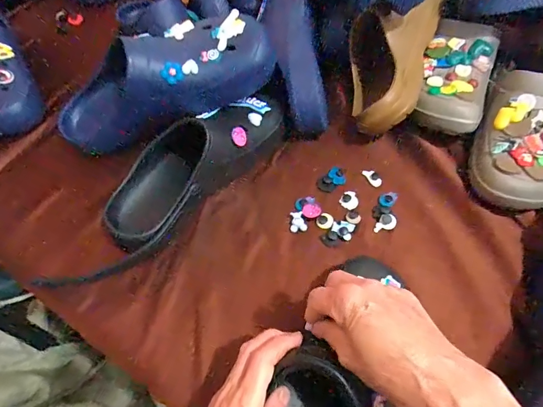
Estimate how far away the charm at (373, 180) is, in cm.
51.3
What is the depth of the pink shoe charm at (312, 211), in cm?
48.0
